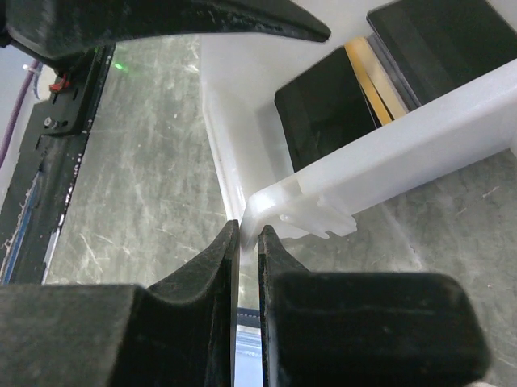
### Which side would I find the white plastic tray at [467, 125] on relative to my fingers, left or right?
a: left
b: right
b: right

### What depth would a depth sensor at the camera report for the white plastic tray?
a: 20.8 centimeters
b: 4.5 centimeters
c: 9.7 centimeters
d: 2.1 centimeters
c: 9.7 centimeters

